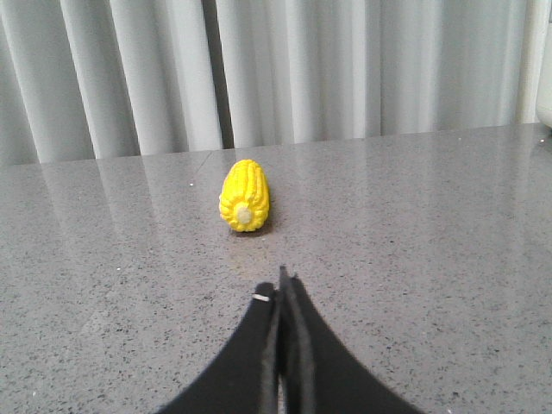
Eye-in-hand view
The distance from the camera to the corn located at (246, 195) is 40.6 centimeters.
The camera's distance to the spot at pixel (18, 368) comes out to 26.6 centimeters.
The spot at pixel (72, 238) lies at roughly 45.1 centimeters from the camera.
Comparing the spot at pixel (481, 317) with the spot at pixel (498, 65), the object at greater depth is the spot at pixel (498, 65).
